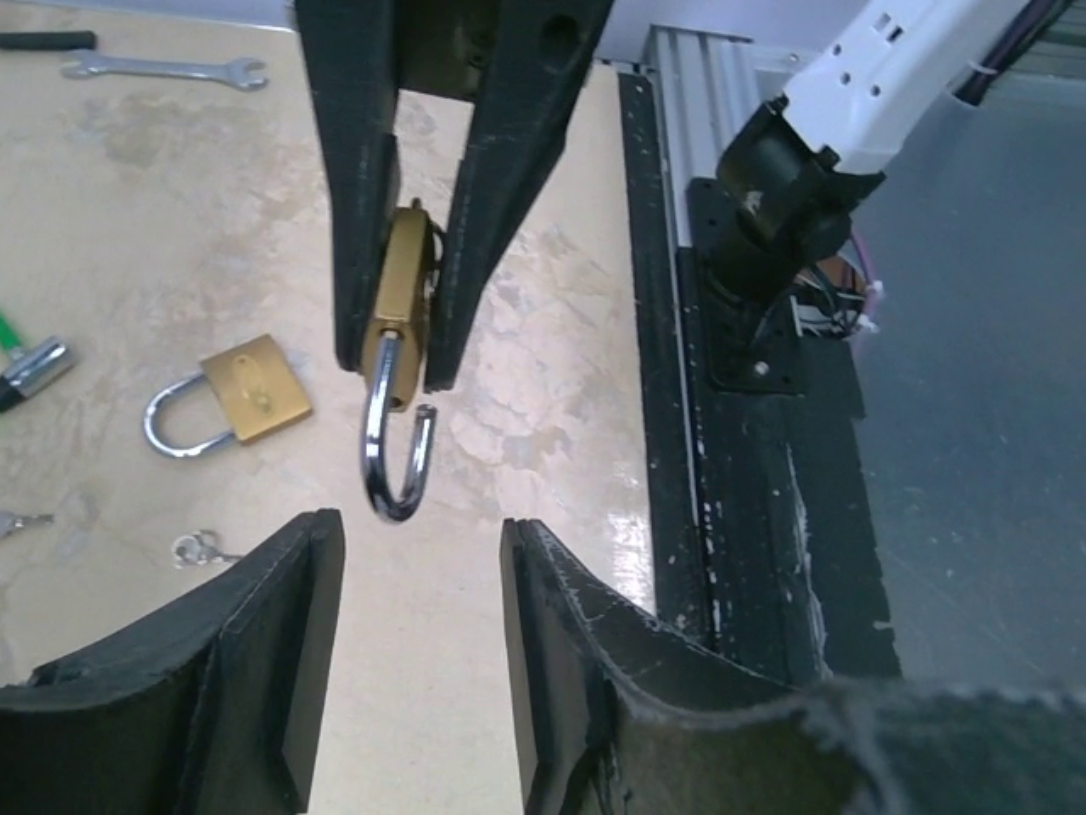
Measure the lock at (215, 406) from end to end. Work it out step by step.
True size ≈ 10.2 cm
Edges: (146, 437), (292, 373)
Apparent size = sqrt((292 - 146)^2 + (437 - 373)^2) = 159 px
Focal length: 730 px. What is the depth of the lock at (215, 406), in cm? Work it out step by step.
Distance = focal length * true size / apparent size = 730 * 10.2 / 159 = 46.8 cm
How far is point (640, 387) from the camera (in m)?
0.523
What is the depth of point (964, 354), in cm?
55.3
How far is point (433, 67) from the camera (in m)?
0.170
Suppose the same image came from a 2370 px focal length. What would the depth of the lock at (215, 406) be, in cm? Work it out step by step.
Distance = focal length * true size / apparent size = 2370 * 10.2 / 159 = 152.0 cm
